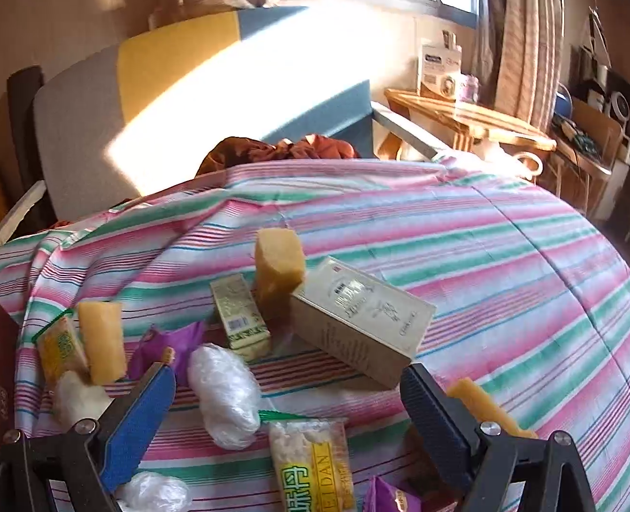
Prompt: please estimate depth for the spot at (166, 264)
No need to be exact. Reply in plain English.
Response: The estimated depth of the spot at (166, 264) from the camera is 29cm.

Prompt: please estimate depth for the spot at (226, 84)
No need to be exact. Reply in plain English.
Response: The estimated depth of the spot at (226, 84) from the camera is 72cm.

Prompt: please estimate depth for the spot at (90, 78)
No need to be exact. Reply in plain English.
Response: The estimated depth of the spot at (90, 78) from the camera is 59cm.

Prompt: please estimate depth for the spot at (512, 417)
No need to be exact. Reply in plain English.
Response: The estimated depth of the spot at (512, 417) from the camera is 17cm.

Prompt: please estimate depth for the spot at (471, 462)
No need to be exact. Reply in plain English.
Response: The estimated depth of the spot at (471, 462) from the camera is 6cm.

